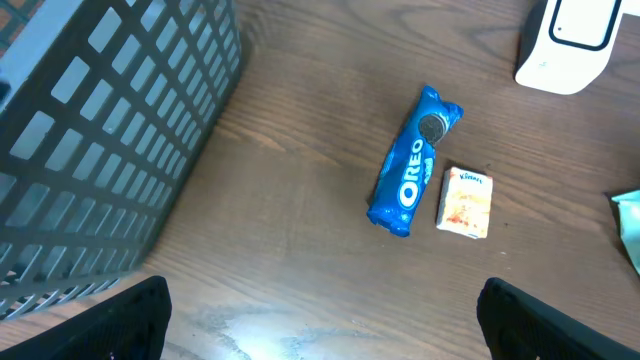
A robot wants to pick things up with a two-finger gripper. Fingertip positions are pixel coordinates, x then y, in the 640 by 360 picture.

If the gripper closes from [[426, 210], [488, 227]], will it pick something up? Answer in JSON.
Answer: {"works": true}

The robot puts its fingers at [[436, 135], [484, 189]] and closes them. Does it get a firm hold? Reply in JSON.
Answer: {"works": false, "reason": "finger_hits_object"}

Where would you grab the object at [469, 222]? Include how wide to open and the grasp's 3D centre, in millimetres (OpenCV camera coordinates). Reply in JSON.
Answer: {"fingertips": [[427, 207], [490, 216]], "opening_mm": 78, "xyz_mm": [166, 38, 395]}

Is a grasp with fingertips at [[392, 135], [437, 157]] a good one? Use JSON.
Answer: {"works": true}

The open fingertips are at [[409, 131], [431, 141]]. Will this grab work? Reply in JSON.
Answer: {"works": false, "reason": "too_narrow"}

